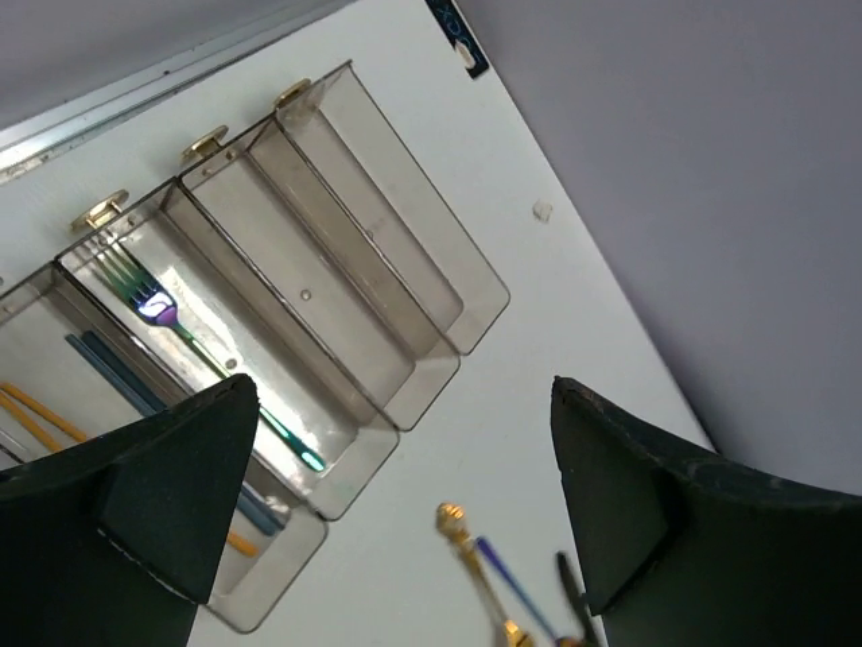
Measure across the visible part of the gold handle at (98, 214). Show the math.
Actual span ≈ 3.6 cm
Endpoints: (74, 231), (128, 194)
Span in pixels = √((128 - 74)² + (231 - 194)²) = 65 px
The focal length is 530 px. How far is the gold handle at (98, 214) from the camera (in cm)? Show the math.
Distance from the camera = focal length · actual span / span in pixels = 530 · 3.6 / 65 = 29.4 cm
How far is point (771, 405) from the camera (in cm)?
63.5
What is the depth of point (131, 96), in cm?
36.5
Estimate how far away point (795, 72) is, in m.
0.407
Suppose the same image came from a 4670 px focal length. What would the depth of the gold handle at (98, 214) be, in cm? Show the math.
Distance from the camera = focal length · actual span / span in pixels = 4670 · 3.6 / 65 = 258.6 cm
